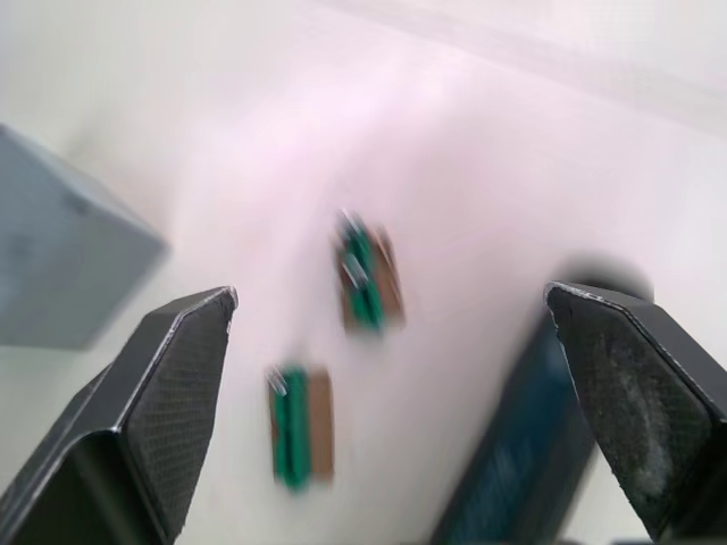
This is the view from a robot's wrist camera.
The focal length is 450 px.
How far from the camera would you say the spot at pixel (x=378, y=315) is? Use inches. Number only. 7.5
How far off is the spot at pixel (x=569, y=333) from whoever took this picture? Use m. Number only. 0.093
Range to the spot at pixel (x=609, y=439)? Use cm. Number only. 7.8
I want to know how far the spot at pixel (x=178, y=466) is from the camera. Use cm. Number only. 7.0
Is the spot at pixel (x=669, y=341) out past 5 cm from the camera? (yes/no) yes
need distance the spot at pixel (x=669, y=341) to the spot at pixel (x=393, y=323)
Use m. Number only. 0.137
